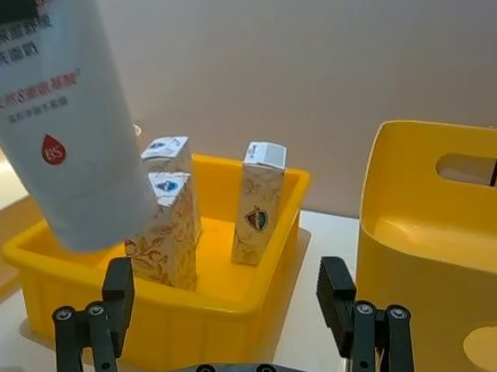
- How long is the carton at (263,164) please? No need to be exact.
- 4 in
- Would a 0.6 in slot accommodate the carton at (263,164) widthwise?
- no
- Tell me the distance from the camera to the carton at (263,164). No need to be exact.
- 15 in
